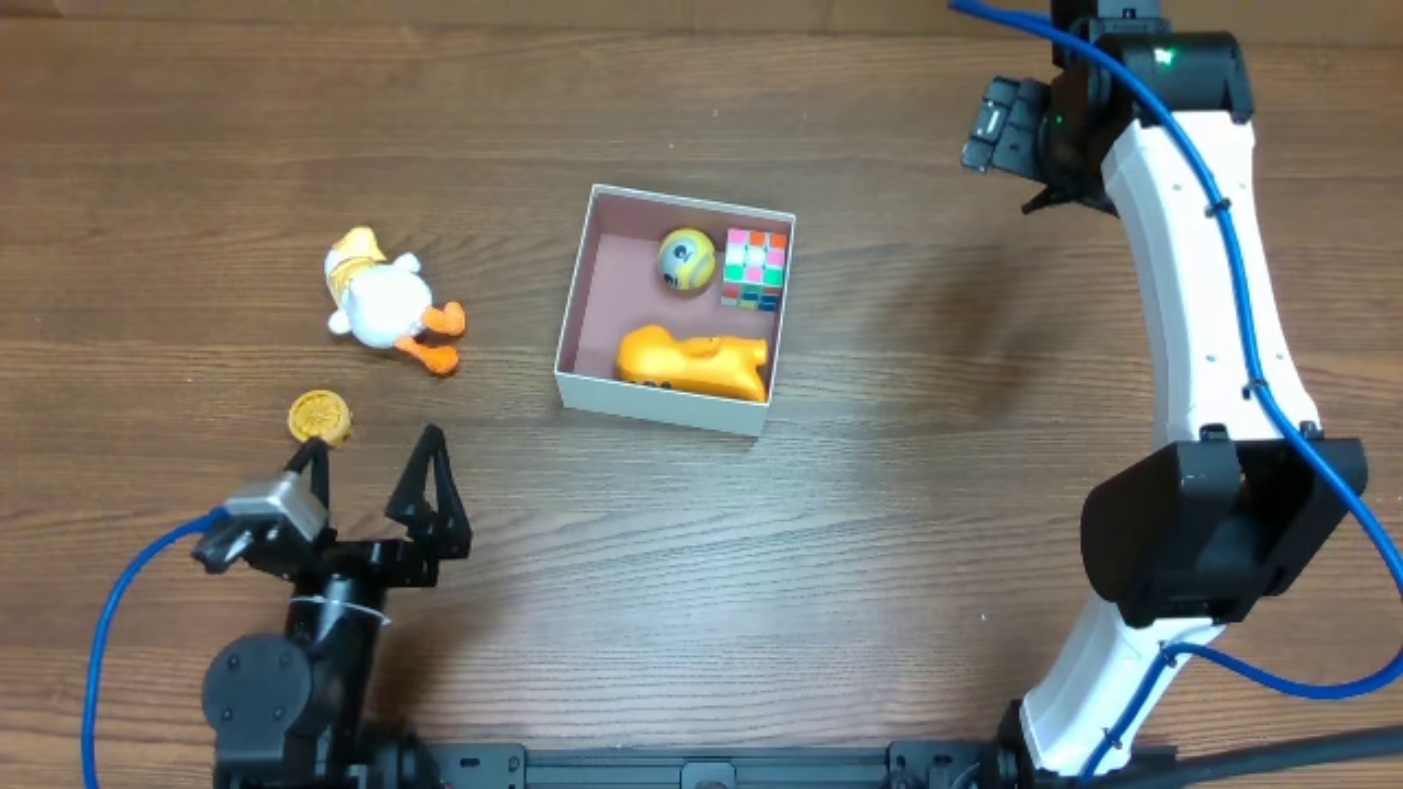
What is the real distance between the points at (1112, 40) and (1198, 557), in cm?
27.7
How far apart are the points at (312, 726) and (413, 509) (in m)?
0.134
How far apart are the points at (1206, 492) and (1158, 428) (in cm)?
5.9
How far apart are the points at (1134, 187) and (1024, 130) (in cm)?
20.1
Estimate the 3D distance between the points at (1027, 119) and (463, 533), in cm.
49.0
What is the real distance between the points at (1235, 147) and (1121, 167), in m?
0.055
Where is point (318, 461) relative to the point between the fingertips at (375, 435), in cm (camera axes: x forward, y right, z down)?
1.3, -4.5, 1.9
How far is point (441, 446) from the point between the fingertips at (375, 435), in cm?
5.4
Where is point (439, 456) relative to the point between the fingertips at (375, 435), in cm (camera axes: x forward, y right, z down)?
-2.3, 5.0, 1.4
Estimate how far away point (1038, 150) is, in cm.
69.8
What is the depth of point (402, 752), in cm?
68.6
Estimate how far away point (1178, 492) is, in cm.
46.1
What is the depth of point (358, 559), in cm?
61.3
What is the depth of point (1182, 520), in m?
0.473
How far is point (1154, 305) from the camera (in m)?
0.526
